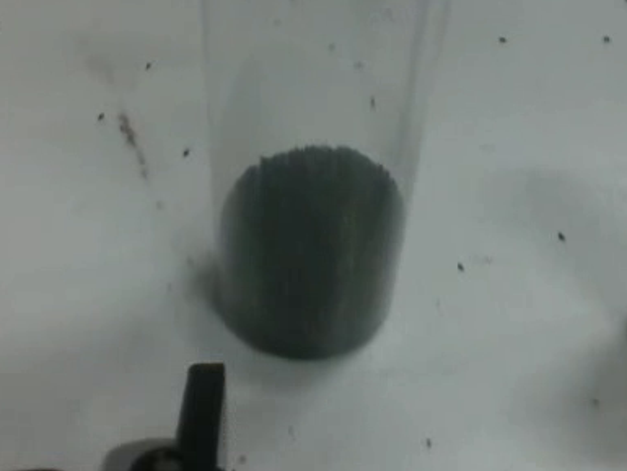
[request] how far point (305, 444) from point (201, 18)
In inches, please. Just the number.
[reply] 8.6
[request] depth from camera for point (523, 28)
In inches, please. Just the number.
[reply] 18.0
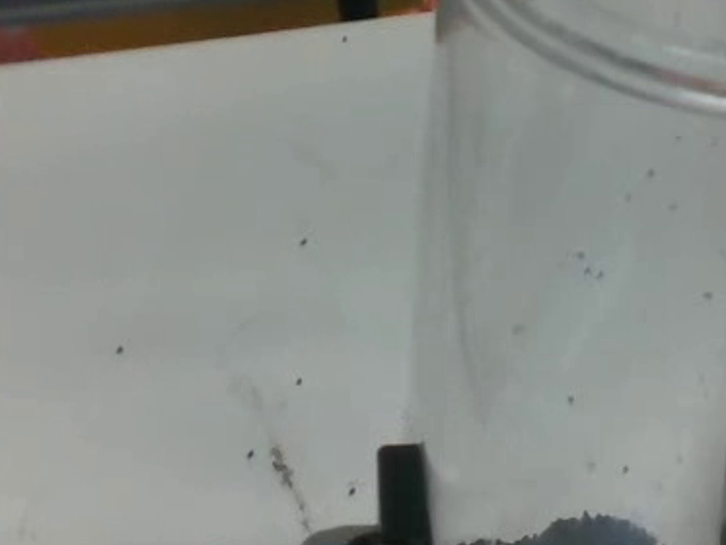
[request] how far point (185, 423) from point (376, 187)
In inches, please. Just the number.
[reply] 5.6
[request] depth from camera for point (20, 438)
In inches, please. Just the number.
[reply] 17.5
